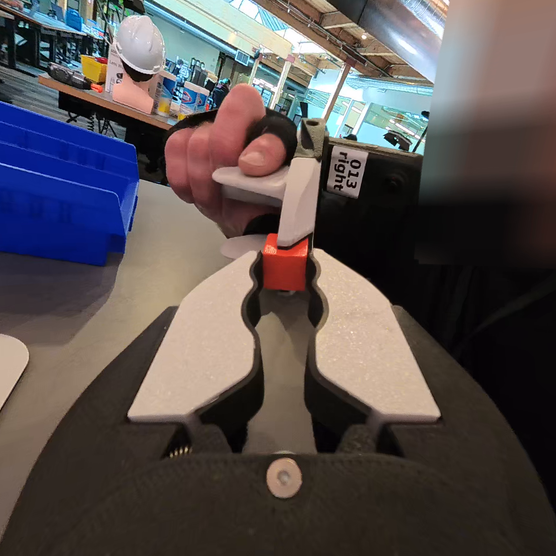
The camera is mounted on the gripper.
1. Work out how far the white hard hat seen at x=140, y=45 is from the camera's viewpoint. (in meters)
1.291 meters.
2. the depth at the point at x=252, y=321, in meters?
0.099 meters.
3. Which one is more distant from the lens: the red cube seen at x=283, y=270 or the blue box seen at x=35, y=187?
The blue box.
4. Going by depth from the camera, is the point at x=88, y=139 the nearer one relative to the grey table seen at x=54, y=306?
No.
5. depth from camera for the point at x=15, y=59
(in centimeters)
430.5 centimeters.
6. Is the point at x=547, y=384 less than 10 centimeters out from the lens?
No.
